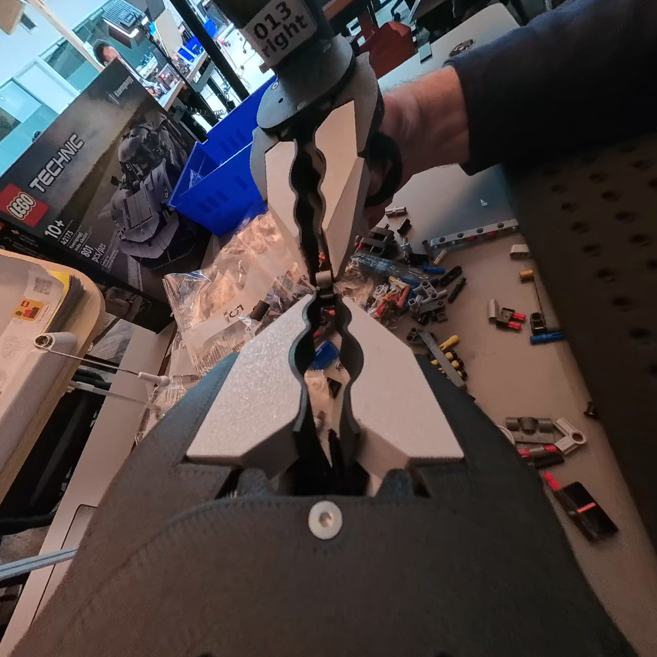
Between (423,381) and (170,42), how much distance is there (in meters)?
3.796

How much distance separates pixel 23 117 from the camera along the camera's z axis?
4.202 metres

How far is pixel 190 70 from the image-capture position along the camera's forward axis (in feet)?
8.382

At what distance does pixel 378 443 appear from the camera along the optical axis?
0.067 m

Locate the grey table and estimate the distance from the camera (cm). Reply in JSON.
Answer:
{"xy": [498, 373], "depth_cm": 20.3}

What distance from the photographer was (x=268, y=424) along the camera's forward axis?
2.78 inches

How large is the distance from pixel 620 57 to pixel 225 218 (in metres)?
0.516

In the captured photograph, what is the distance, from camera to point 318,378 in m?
0.274

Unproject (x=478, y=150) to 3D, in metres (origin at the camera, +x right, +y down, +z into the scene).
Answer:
(0.123, -0.146, 0.226)

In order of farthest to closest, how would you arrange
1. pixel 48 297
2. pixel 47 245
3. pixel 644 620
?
pixel 47 245, pixel 48 297, pixel 644 620

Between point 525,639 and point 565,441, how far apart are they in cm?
17.2

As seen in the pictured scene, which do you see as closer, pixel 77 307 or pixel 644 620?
pixel 644 620

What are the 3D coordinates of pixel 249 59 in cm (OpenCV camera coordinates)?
(-108.7, -370.8, 379.7)

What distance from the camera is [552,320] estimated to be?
0.196 meters

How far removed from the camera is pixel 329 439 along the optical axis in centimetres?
22.2

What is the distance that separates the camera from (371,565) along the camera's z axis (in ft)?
0.144

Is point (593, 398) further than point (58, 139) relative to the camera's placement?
No

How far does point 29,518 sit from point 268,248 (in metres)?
1.248
